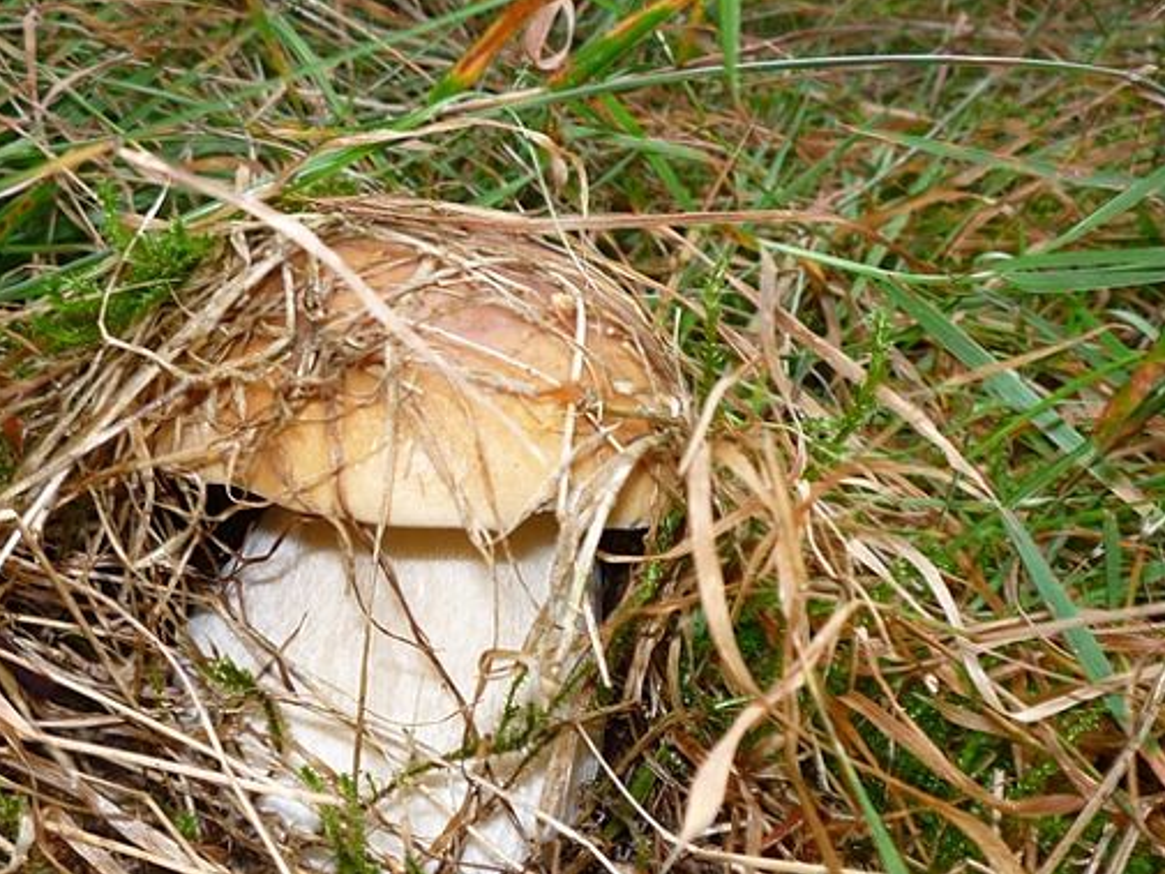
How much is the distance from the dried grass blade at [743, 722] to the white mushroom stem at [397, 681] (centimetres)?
Roughly 11.3 centimetres

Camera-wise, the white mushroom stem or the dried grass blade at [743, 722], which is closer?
The dried grass blade

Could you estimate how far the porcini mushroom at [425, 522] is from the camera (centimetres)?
Roughly 39.8 centimetres

